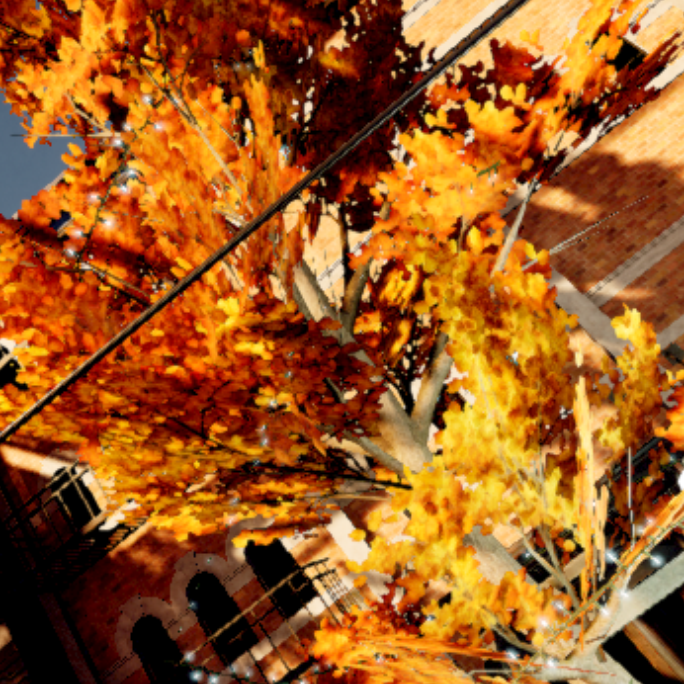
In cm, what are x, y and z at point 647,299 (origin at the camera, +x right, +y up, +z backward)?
(362, 52, -838)

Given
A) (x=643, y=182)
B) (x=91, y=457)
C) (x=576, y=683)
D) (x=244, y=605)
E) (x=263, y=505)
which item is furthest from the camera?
(x=643, y=182)

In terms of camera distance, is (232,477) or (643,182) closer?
(232,477)

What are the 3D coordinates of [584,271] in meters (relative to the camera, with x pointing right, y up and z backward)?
(2.97, 0.89, -8.59)

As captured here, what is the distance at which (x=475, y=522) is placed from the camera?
3.51 metres

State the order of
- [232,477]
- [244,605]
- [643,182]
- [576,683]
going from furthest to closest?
[643,182]
[244,605]
[232,477]
[576,683]

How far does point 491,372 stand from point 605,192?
20.2 ft

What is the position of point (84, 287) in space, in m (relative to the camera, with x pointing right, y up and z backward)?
(-1.47, 0.31, -3.39)

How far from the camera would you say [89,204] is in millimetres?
3559

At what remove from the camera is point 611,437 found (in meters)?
4.13

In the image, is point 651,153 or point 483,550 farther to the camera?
point 651,153

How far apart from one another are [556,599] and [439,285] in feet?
6.26

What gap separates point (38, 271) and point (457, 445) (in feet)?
8.04

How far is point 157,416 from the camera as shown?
11.0 ft

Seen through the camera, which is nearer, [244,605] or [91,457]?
[91,457]

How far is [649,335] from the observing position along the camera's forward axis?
4.38 meters

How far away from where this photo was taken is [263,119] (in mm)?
2918

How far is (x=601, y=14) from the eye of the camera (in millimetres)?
3981

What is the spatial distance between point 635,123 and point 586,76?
5.72 meters

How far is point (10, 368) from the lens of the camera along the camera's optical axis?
9818 millimetres

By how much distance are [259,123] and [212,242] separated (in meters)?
0.59

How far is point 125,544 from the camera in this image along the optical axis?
8.57 m

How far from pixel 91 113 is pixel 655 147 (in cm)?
706
